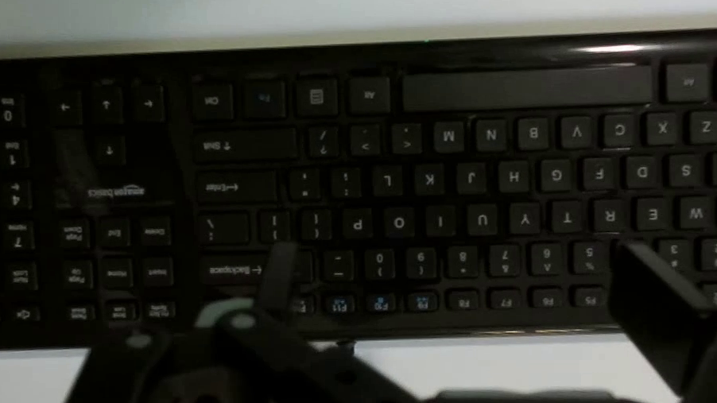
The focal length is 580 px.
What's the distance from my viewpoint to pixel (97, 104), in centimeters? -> 26.3 centimeters
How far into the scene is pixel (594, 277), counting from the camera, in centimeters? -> 26.9 centimeters
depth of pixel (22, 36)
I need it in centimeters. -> 27.5 centimeters
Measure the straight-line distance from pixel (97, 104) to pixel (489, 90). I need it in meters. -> 0.177 meters
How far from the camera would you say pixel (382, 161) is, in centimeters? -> 26.7 centimeters
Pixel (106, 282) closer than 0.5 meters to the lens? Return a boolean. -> true
